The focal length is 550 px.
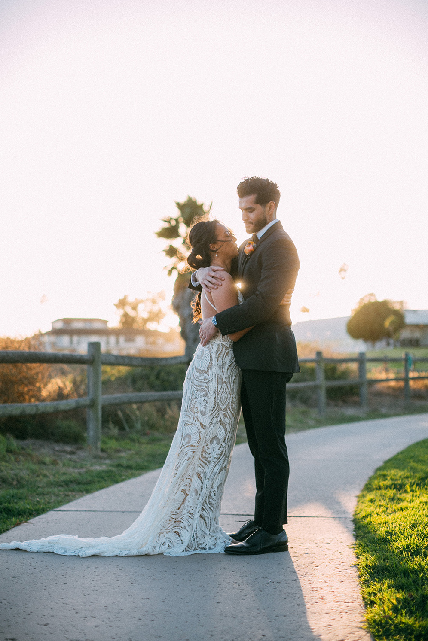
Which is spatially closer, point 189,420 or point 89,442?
point 189,420

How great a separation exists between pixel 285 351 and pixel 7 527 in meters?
1.99

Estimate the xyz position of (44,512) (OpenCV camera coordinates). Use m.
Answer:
(-1.15, 1.30, 3.73)

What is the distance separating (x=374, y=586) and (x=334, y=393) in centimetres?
1102

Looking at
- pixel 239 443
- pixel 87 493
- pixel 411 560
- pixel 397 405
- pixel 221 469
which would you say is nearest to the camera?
pixel 411 560

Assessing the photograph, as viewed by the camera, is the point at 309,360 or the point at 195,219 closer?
the point at 195,219

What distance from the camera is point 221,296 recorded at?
9.77ft

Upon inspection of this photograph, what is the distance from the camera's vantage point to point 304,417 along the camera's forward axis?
10437 mm

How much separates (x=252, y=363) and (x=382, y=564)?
1.12 metres

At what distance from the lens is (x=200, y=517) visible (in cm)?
294

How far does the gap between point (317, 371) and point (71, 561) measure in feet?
28.5

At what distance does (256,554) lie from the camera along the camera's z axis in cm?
286

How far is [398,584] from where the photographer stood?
2.29 meters

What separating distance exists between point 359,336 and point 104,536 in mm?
56546

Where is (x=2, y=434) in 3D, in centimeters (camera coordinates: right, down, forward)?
(-251, 136, 654)

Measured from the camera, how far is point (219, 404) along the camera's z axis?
3035 mm

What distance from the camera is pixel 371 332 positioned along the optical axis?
56.5 m

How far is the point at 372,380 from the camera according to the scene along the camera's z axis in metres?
13.0

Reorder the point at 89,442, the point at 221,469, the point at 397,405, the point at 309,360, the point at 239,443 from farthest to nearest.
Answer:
the point at 397,405, the point at 309,360, the point at 239,443, the point at 89,442, the point at 221,469

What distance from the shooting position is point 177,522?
2902 mm

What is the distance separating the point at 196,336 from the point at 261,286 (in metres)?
8.63

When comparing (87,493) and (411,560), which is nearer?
(411,560)

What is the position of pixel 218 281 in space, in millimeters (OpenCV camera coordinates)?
(27, -211, 2979)
